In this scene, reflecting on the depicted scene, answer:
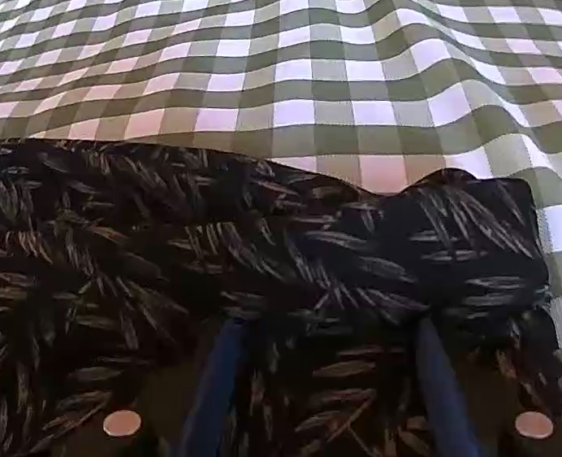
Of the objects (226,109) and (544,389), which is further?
(226,109)

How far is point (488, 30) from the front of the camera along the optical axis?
0.20 metres

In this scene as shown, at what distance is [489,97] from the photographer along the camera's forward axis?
16.8cm

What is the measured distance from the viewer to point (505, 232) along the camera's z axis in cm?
11.4

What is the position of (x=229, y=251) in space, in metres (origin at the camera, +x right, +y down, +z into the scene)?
(-0.013, 0.006, 0.128)

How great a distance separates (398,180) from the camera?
0.15 m

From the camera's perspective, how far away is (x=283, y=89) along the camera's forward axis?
192 mm

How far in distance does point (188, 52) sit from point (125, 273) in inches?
5.24

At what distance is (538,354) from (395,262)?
4.1 cm

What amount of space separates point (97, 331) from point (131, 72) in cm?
14.2

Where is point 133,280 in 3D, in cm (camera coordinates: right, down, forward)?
(-4.0, 1.4, 13.1)

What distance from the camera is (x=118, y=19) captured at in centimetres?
26.4

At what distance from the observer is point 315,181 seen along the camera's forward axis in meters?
0.14

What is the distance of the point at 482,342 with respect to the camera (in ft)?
0.35

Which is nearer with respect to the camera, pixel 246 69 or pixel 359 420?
pixel 359 420

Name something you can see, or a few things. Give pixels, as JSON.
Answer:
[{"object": "pants", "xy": [41, 284]}]

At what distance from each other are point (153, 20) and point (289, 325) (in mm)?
207

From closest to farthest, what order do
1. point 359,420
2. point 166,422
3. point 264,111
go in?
point 166,422 → point 359,420 → point 264,111
